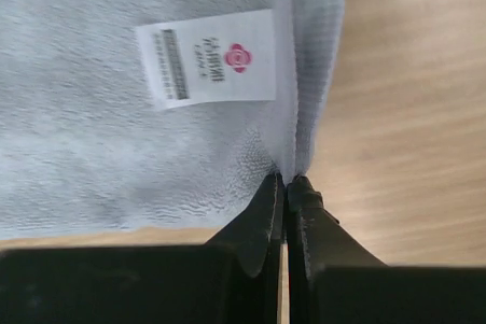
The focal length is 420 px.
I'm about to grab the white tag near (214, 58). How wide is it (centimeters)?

~3.2 cm

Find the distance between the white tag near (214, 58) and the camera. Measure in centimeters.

~15.9 cm

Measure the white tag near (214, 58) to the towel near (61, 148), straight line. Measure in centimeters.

~7.9 cm

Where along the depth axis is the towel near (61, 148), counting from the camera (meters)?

~0.178 m

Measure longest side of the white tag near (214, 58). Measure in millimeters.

~50 mm

